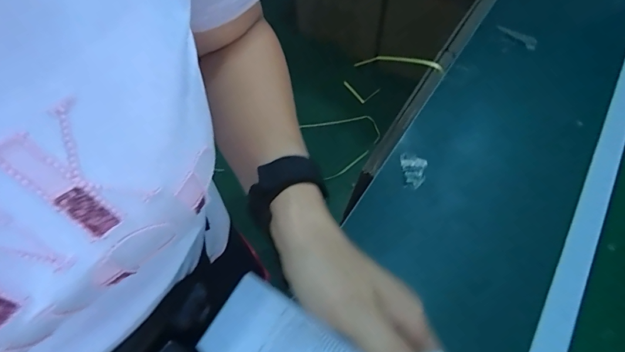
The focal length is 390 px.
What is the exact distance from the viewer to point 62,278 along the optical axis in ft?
0.56

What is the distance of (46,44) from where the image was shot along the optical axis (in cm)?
14.2

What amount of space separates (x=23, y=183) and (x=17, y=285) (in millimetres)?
42

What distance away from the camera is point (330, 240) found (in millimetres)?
243

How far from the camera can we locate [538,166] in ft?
2.30

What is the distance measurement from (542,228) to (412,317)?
494 mm

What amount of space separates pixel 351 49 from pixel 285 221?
5.199ft

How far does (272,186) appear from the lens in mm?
268

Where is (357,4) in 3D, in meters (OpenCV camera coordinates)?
(0.187, -0.702, 1.639)

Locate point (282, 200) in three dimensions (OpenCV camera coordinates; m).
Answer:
(-0.019, 0.016, 0.258)

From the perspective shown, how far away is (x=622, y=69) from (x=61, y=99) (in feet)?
3.16

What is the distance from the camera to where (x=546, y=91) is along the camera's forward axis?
0.81m

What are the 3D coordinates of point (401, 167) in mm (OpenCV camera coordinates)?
(153, -15, 678)

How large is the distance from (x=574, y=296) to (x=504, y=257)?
10.0 centimetres

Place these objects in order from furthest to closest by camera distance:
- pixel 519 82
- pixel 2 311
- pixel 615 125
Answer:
pixel 519 82 > pixel 615 125 > pixel 2 311

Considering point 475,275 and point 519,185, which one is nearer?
point 475,275

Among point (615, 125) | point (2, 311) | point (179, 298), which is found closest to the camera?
point (2, 311)

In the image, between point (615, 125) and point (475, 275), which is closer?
point (475, 275)

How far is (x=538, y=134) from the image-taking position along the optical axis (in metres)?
0.74

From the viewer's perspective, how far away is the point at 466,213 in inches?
25.64

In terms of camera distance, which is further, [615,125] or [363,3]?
[363,3]

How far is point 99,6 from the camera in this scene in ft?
0.49

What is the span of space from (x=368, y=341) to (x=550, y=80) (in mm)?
839
